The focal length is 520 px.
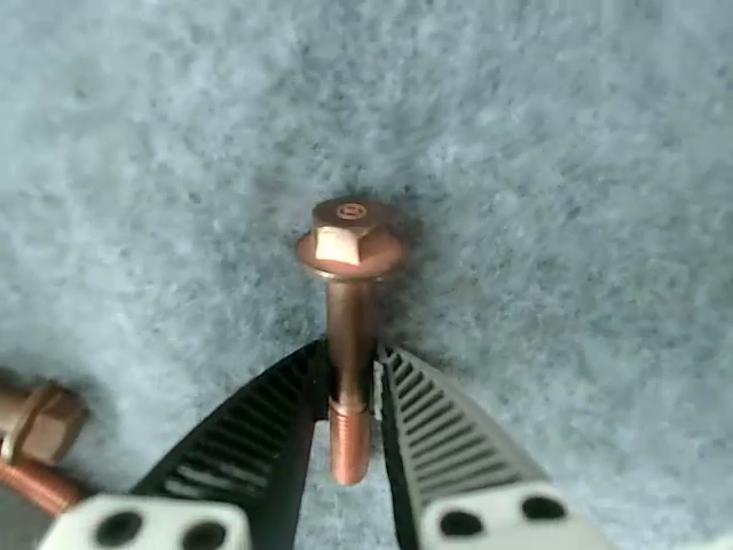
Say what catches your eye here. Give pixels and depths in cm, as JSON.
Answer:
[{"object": "copper bolt", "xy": [349, 300], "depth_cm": 10.2}]

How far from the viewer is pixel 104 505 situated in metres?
0.075

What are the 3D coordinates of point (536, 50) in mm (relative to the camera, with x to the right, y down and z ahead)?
(29, -38, 88)

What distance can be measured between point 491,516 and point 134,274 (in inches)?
3.17

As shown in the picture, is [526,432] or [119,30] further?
[526,432]

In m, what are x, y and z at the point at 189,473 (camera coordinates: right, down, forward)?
(-0.029, 0.032, 0.085)

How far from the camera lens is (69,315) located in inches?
4.35

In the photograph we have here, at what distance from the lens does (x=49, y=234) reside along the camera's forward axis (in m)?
0.102

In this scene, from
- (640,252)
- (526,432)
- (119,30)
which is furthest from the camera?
(526,432)

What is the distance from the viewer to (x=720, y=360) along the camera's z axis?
118 millimetres

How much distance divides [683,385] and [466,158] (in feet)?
0.253

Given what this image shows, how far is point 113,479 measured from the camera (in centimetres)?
13.4

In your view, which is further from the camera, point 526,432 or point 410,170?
point 526,432

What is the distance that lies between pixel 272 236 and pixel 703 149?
0.083 m

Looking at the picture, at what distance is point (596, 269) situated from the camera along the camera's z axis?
107mm

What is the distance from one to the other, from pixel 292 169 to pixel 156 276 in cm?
3.7

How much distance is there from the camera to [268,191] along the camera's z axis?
98mm

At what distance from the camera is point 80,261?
0.105m
